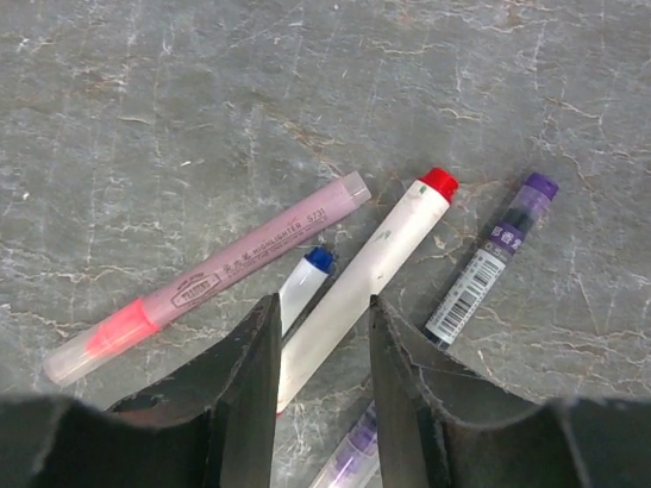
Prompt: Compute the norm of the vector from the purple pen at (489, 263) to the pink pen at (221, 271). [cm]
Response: 8.2

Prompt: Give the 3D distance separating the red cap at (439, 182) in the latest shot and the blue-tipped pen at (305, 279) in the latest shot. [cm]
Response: 5.1

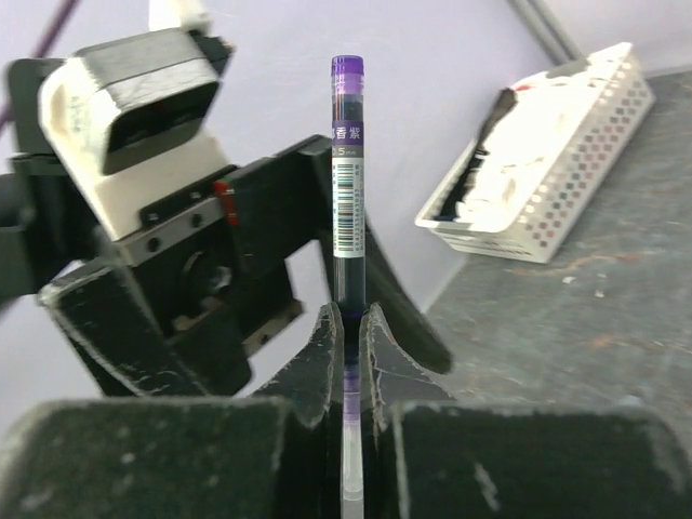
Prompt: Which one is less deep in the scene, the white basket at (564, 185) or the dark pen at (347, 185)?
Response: dark pen

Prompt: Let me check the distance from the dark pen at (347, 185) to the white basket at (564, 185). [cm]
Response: 48.4

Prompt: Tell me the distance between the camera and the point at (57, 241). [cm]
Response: 25.2

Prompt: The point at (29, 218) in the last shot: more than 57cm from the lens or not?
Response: No

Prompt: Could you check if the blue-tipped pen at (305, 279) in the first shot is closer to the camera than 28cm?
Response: Yes

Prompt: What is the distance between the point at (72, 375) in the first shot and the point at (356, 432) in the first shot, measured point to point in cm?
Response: 9.5

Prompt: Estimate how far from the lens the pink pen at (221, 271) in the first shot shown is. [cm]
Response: 16.1

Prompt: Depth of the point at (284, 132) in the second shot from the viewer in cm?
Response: 64.2

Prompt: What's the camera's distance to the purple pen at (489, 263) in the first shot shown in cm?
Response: 15.6

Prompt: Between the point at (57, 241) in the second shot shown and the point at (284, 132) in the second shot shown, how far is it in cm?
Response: 43.0

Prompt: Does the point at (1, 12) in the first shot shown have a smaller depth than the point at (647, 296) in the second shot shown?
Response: Yes

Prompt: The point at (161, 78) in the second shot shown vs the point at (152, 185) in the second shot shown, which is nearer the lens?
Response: point at (161, 78) in the second shot shown

